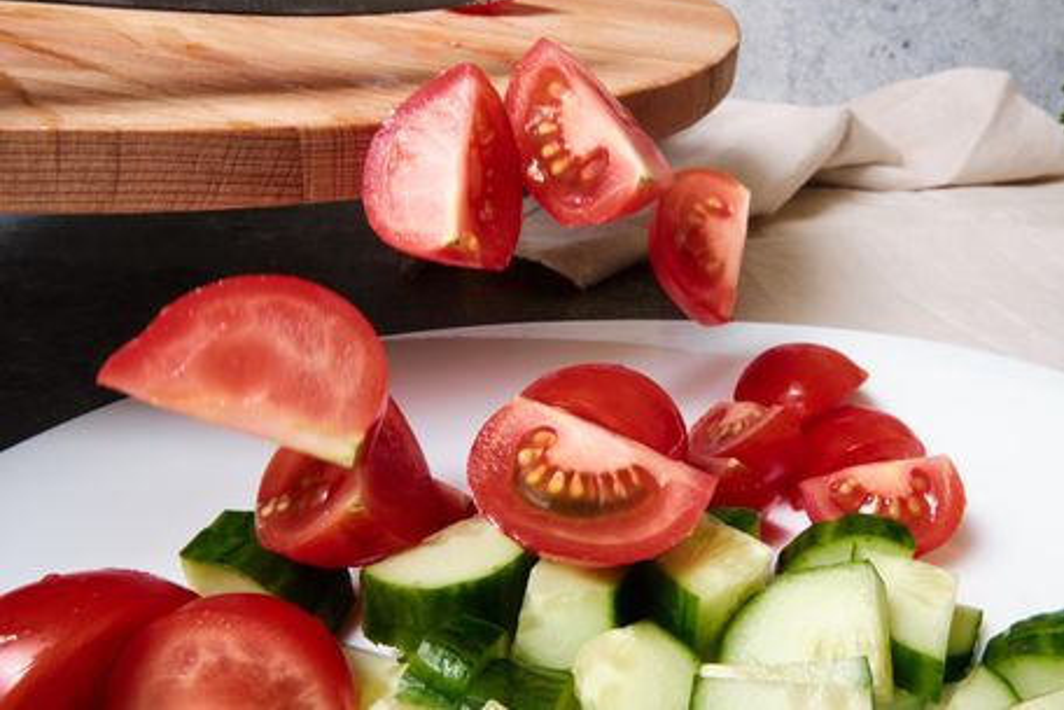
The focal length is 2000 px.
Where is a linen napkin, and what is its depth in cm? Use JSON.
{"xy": [838, 157], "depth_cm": 78.6}
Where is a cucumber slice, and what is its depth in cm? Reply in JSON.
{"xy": [262, 571], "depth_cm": 40.8}
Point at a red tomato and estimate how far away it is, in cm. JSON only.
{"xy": [262, 363], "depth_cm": 37.7}
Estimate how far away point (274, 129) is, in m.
0.448
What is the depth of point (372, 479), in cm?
41.1
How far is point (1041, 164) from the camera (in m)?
0.826
